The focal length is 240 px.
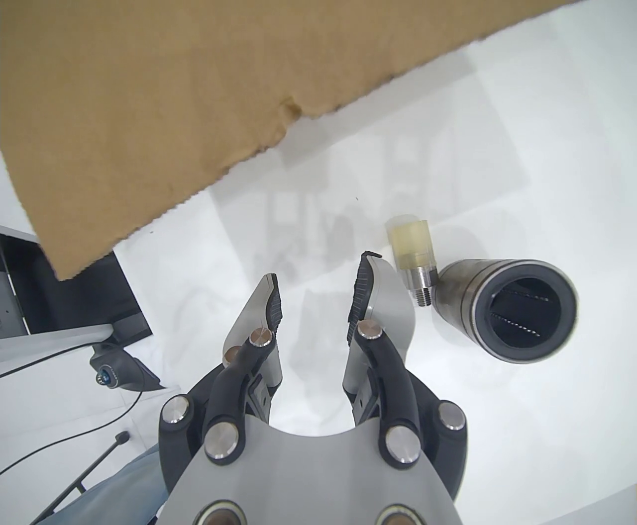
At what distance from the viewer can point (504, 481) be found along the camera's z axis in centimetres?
18.7

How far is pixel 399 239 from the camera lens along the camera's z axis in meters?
0.18

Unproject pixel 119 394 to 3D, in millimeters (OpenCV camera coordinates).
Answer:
(-901, 594, 1080)

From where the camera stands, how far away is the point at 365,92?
181 millimetres

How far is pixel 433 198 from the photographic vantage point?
0.595ft

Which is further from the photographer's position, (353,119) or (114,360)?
(114,360)

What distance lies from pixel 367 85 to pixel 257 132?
0.297ft

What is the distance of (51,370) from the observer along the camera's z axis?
1.07m

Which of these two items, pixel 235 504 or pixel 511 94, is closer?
pixel 235 504

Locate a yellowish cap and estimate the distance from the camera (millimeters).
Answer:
(412, 254), 178 millimeters

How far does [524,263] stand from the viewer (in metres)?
0.12

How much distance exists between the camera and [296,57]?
15.9 centimetres

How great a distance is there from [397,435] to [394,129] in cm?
19.5

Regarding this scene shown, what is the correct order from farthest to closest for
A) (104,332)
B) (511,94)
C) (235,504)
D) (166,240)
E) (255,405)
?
1. (104,332)
2. (166,240)
3. (511,94)
4. (255,405)
5. (235,504)

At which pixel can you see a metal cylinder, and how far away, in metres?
(502, 308), 0.161 metres

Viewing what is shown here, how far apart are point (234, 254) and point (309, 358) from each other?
0.11m

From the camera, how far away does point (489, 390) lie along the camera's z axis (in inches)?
7.26

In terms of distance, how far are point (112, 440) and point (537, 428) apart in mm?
1625

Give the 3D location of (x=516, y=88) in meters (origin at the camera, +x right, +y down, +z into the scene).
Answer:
(0.147, -0.130, 0.164)
